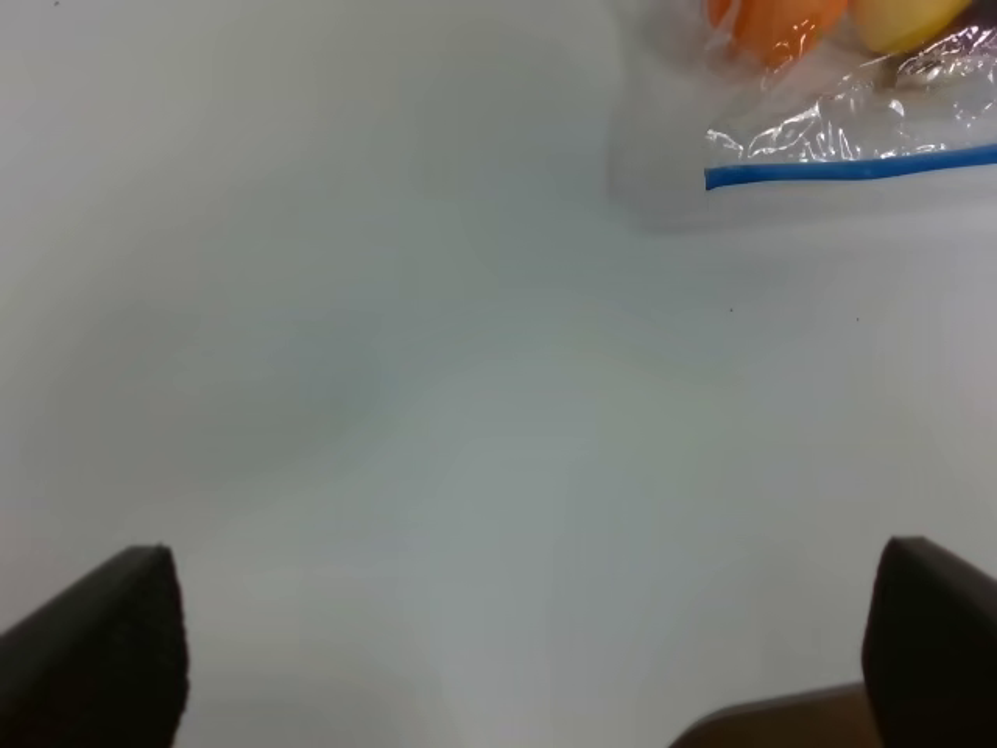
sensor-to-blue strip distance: 0.46 m
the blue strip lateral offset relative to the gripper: Right 0.14 m
